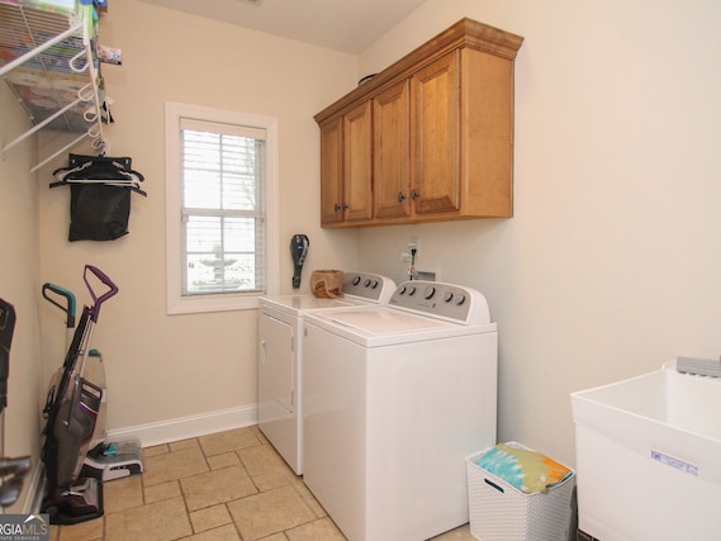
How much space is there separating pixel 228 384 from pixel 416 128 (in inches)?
85.7

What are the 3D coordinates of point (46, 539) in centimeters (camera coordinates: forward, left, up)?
(99, 71, -61)

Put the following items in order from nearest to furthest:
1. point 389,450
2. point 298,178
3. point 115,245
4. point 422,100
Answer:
point 389,450 < point 422,100 < point 115,245 < point 298,178

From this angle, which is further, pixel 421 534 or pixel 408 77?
pixel 408 77

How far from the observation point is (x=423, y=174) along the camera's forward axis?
7.06ft

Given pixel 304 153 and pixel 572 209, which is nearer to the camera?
pixel 572 209

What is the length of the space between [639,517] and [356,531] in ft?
3.72

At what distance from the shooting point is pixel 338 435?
1.91 meters

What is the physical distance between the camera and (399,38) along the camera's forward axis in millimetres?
2934

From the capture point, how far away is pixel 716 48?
52.6 inches

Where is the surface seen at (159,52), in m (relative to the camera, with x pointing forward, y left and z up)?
(2.80, 1.30, 1.41)

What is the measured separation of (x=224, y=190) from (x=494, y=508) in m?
2.56

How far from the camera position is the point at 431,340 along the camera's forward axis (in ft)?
5.95

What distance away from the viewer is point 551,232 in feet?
6.24

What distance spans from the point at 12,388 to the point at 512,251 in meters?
2.28

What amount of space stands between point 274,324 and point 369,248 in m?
1.05

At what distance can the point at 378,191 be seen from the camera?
8.37 feet

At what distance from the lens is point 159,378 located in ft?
9.46

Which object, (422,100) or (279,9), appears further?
(279,9)

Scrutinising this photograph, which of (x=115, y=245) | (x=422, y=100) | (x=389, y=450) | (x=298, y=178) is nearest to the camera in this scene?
(x=389, y=450)

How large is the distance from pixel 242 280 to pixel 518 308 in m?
1.98

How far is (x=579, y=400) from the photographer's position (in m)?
1.17

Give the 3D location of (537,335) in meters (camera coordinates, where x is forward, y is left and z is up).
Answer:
(1.98, -0.84, -0.30)
